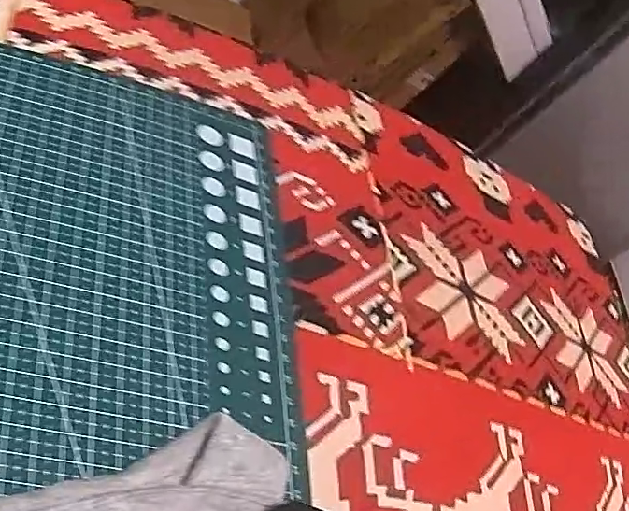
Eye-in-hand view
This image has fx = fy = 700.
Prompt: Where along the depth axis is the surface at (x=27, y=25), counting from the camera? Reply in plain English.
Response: It's roughly 344 millimetres from the lens.

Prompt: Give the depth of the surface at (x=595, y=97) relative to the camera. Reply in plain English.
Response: 1317 millimetres.

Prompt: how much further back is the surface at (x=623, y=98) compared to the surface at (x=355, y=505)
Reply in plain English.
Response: Just about 1030 millimetres.

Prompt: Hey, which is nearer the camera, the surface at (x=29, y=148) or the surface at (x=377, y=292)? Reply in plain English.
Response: The surface at (x=29, y=148) is closer.

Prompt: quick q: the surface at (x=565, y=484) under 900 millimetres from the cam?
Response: yes

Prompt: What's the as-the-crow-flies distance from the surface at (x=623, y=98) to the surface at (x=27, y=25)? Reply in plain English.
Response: I get 1260 millimetres.

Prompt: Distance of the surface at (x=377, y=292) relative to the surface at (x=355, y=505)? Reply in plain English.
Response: Around 124 millimetres, point to point.

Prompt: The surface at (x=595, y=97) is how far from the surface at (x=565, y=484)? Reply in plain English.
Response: Estimated: 1129 millimetres.

